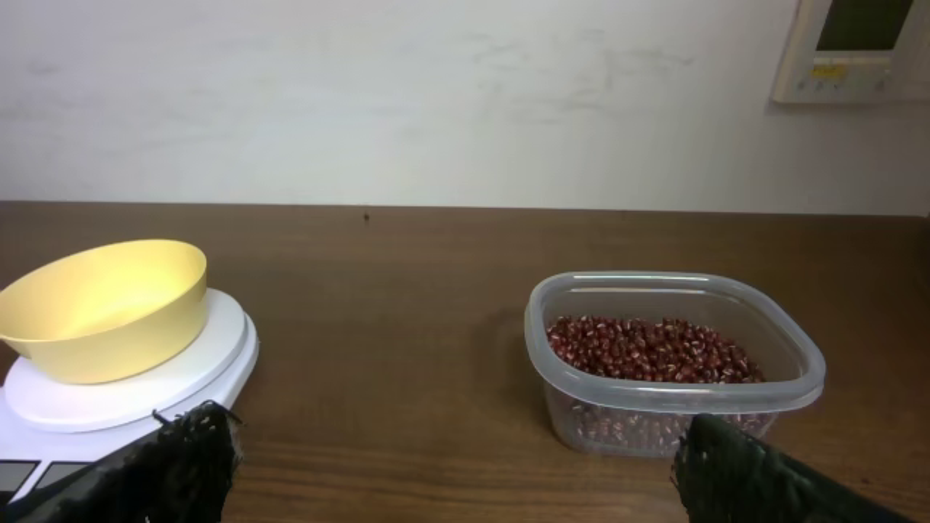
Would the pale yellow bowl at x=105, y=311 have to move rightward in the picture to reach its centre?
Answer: Yes.
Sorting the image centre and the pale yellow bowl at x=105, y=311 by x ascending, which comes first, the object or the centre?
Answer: The object.
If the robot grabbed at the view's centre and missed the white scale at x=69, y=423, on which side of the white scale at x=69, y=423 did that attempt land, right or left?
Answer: Right.
